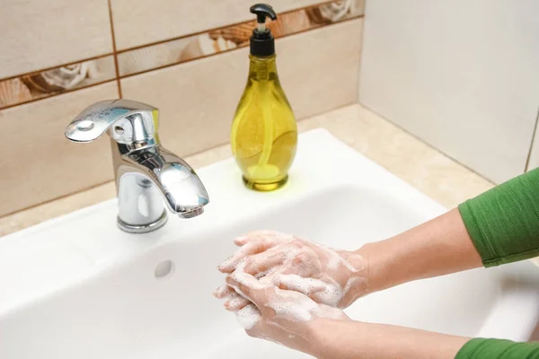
Question: Along its longest axis, how long is the soap dispenser bottle?
Answer: 0.207 meters

Question: Please estimate how far the faucet lever handle @ (x=110, y=117) lies from the chrome faucet @ (x=141, y=164).
Answer: 0.063 meters

Question: Compute the depth of the faucet lever handle in camera coordinates.
Answer: 0.960 meters

Question: Teleop here, how wide is the soap dispenser bottle so I can set the jaws?
Answer: 0.066 meters

Question: Can I get the width of the chrome faucet?
Answer: 0.058 meters

